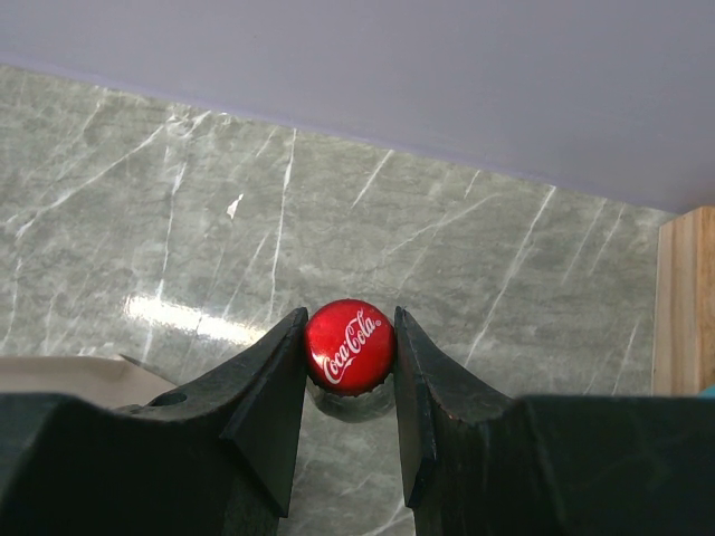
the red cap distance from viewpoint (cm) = 12.5
